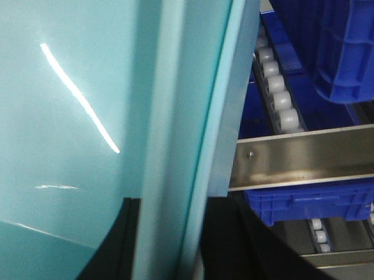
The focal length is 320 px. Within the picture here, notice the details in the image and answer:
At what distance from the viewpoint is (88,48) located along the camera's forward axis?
0.648 ft

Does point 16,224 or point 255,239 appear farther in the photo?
point 16,224

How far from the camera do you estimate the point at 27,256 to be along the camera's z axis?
0.21 meters

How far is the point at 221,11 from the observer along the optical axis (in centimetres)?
10.1

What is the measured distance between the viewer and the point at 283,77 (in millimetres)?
484

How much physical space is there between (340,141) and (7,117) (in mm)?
361

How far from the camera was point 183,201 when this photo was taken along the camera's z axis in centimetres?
9.1

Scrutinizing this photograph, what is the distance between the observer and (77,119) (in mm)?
204

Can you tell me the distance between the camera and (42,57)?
0.20 meters

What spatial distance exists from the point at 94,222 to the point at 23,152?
66 mm

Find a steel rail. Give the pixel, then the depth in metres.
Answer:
(310,155), 0.405 metres

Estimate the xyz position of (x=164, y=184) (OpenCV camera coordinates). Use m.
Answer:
(-0.006, 0.012, 0.084)

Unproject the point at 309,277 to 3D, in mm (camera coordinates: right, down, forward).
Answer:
(26, 29, 69)

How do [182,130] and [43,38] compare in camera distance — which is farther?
[43,38]

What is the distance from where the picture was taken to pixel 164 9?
7.8 centimetres

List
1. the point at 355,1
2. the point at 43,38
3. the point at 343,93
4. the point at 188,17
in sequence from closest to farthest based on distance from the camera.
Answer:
the point at 188,17
the point at 43,38
the point at 355,1
the point at 343,93

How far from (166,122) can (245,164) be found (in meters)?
0.34
